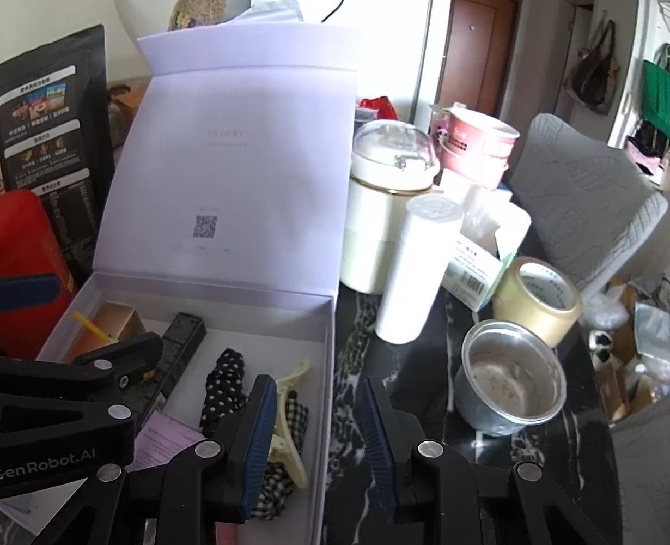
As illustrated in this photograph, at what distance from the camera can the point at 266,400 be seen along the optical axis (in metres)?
0.098

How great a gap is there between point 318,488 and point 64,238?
0.310 m

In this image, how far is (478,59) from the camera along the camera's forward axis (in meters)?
2.789

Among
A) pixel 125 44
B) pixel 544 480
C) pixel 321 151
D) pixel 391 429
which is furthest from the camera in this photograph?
pixel 125 44

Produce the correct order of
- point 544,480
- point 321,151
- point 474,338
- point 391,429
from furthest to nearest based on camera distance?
point 321,151 → point 474,338 → point 391,429 → point 544,480

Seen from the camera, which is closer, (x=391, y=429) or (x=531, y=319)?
(x=391, y=429)

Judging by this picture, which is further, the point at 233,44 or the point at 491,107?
the point at 491,107

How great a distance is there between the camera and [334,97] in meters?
0.282

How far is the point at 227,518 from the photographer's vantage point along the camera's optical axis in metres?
0.060

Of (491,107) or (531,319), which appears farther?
(491,107)

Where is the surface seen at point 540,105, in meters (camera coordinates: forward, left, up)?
(2.245, -1.777, 1.469)

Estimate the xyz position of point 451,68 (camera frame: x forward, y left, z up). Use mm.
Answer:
(2933, -1244, 2166)

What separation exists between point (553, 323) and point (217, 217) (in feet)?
1.096

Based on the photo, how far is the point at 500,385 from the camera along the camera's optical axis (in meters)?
0.267

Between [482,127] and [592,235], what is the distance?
0.270 m

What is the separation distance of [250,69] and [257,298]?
0.229 m

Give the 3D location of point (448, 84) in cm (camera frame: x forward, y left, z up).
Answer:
(305.2, -122.2, 202.2)

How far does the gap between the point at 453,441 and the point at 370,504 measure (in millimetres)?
84

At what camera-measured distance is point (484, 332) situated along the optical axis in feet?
0.842

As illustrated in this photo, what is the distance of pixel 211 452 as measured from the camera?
0.235 ft

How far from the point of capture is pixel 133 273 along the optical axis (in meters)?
0.249

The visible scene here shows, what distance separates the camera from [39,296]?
136 mm

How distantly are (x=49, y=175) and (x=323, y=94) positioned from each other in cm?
26.8
